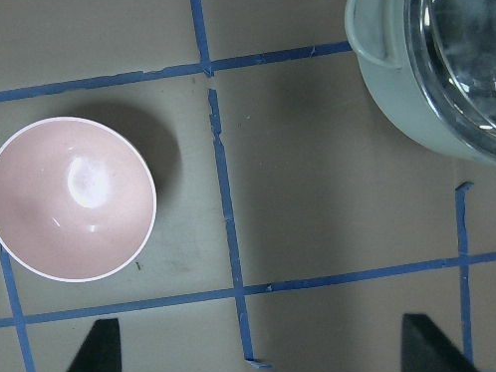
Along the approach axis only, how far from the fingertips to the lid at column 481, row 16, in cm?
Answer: approx. 25.8 cm
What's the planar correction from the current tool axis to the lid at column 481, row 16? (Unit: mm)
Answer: right 209 mm and up 156 mm
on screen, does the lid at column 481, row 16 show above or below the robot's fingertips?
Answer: above
